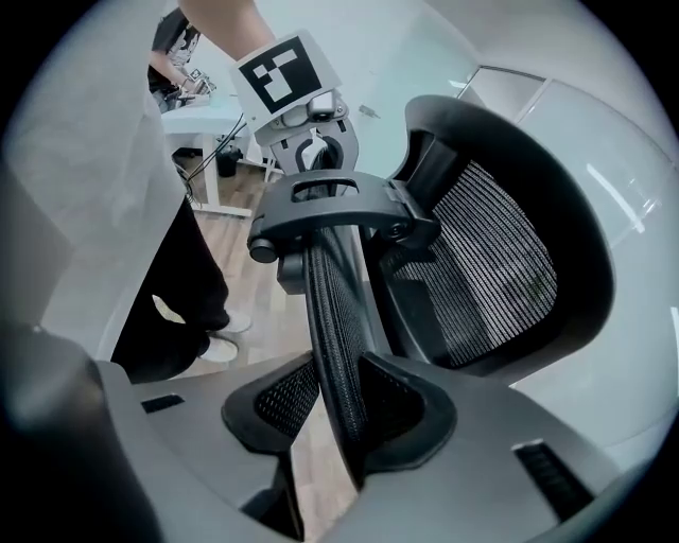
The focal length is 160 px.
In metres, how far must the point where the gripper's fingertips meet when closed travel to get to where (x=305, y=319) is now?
0.83

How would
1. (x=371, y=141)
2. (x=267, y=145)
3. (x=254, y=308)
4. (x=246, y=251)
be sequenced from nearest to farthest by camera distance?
(x=267, y=145), (x=254, y=308), (x=246, y=251), (x=371, y=141)

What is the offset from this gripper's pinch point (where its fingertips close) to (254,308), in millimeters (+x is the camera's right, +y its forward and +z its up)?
(-459, 680, -149)

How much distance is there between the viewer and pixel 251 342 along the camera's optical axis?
0.70 m

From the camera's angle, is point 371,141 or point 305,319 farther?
point 371,141

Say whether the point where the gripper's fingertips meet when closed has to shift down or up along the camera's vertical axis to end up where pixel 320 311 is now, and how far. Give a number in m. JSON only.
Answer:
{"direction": "up", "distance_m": 0.028}

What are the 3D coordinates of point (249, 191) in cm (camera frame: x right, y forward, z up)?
(-79.3, 120.4, 69.0)

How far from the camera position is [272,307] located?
83.4 centimetres

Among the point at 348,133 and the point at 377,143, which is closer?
the point at 348,133

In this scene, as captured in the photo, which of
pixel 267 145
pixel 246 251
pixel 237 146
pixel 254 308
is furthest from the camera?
pixel 237 146

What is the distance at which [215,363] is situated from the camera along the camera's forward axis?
1.878 ft

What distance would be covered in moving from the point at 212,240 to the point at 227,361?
0.73 m

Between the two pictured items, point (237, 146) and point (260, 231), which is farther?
point (237, 146)

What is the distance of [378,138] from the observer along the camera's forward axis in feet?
4.52

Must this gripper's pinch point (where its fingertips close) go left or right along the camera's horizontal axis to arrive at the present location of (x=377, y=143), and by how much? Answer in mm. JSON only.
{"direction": "right", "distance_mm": 393}

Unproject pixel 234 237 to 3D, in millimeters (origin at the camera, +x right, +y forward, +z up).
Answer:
(-699, 935, 222)

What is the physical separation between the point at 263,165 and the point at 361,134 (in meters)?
1.07

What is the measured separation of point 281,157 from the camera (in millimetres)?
163

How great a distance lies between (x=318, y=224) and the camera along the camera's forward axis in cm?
11.1

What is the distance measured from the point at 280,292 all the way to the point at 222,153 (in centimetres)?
131.1

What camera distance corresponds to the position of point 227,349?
0.63 metres

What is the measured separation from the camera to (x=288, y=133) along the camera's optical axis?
0.14m

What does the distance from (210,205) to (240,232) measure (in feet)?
0.97

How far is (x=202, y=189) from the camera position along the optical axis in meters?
1.00

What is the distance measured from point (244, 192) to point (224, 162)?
1.188ft

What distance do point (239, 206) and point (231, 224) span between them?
213 millimetres

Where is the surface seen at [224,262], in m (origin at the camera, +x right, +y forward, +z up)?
(-0.690, 0.827, 0.048)
